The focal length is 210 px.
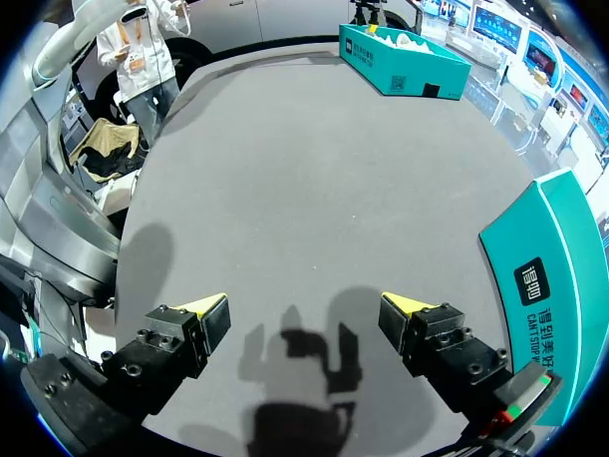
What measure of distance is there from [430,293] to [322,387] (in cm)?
17.2

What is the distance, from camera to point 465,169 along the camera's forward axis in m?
0.31

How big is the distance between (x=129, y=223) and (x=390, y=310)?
450 mm

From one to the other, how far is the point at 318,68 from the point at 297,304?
0.68 meters

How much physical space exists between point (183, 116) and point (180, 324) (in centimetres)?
61.4

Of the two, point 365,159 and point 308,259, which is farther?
point 365,159

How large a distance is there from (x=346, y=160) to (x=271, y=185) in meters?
0.13

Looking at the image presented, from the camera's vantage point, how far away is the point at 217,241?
11.04 inches

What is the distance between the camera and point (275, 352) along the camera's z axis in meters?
0.21

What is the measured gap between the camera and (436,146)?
341 millimetres

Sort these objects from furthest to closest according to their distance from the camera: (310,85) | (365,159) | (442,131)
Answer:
(310,85) > (442,131) > (365,159)

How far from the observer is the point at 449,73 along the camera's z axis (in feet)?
1.17

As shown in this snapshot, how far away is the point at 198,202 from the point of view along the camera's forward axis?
316 millimetres

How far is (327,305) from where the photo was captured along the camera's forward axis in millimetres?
233

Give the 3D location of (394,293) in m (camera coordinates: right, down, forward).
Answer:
(0.106, 0.077, 0.225)

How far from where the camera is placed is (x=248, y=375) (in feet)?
0.65

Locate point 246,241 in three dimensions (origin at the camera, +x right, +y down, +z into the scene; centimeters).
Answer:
(-7.8, 1.8, 27.8)

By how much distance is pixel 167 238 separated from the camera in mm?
289

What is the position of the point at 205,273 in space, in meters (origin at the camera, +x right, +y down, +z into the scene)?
(-0.133, 0.062, 0.260)

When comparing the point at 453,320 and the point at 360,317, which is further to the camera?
the point at 360,317

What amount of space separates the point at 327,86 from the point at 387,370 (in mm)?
605

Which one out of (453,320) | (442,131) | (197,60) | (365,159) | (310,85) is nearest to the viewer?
(453,320)

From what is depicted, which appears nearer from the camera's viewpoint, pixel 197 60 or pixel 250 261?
pixel 250 261
